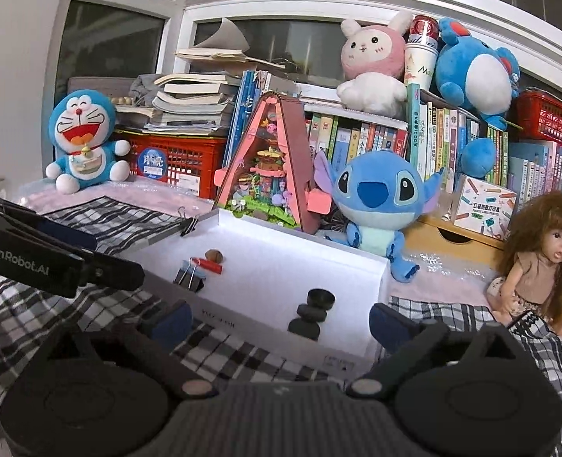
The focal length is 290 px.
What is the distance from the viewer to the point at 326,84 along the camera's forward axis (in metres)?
0.77

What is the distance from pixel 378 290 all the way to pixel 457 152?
0.34 metres

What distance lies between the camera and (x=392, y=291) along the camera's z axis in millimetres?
397

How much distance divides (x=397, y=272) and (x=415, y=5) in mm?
664

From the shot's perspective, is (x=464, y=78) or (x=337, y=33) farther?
(x=337, y=33)

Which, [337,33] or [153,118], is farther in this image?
[337,33]

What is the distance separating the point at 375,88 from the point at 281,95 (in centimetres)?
23.0

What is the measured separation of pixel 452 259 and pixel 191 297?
0.46 metres

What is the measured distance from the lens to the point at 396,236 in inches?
17.25

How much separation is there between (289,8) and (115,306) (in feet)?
2.69

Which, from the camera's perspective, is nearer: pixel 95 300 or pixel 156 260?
pixel 95 300

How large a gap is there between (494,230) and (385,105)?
0.32 meters

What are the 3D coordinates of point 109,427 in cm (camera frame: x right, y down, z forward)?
(-3.2, 3.7, 3.8)

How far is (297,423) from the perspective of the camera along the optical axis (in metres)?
0.04

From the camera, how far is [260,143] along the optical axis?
47.4cm

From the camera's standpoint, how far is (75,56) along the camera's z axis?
510 millimetres

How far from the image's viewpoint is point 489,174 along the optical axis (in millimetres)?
457

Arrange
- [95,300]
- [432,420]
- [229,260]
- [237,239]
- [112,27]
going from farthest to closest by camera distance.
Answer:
1. [112,27]
2. [237,239]
3. [229,260]
4. [95,300]
5. [432,420]

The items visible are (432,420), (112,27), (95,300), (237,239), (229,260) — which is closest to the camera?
(432,420)

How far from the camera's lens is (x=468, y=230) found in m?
0.47

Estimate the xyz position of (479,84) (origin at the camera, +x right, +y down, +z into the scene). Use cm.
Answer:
(38.6, -28.3, 41.8)

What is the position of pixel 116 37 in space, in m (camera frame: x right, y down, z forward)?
(-0.470, -0.550, 0.602)

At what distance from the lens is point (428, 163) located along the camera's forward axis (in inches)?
20.51
